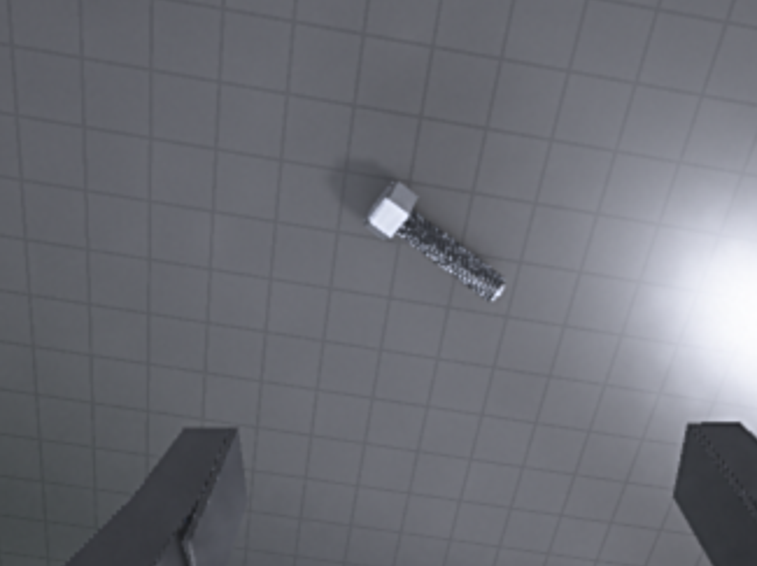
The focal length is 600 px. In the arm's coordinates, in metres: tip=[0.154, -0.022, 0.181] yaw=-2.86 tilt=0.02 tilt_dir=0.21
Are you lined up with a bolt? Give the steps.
Bolt: pixel (432, 241)
Where the gripper would land: (441, 247)
Offset right in the picture ≈ -0.004 m
Offset up in the picture ≈ 0.002 m
Picture right, in the arm's axes = (cos(yaw), sin(yaw)) = (cos(-2.86), sin(-2.86)) = (-0.961, -0.278)
Picture up, in the arm's axes = (-sin(yaw), cos(yaw)) = (0.278, -0.961)
Move = offset right × picture right + offset up × picture up = -0.004 × (-0.961, -0.278) + 0.002 × (0.278, -0.961) = (0.004, -0.001) m
Goal = tip + move = (0.154, -0.022) + (0.004, -0.001) = (0.158, -0.023) m
Length of the move = √(0.004² + (-0.001)²) = 0.004 m
Lined up (within 0.02 m)? 0.004 < 0.02, so yes
